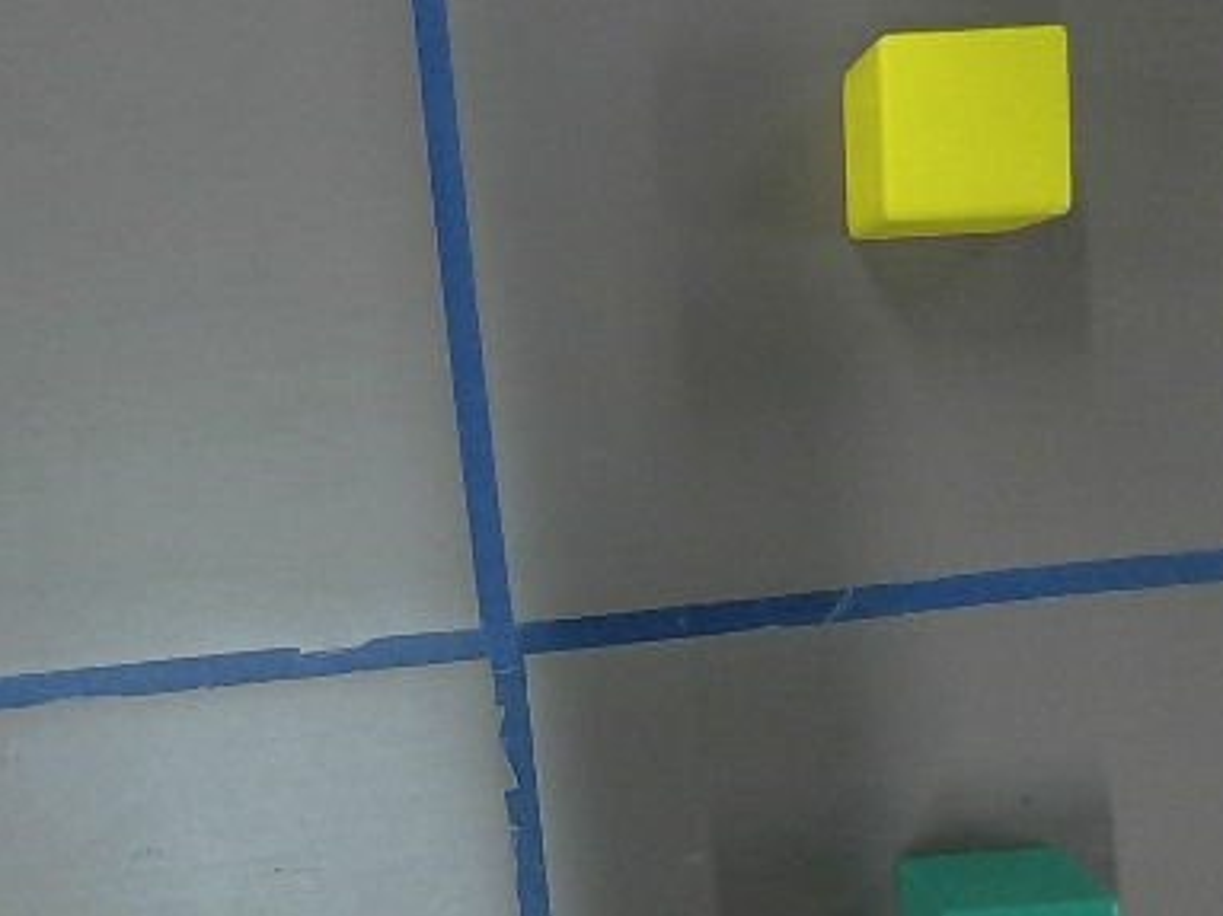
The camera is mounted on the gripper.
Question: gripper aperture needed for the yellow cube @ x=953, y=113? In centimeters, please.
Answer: 5.8

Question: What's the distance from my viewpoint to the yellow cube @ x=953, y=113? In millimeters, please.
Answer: 390

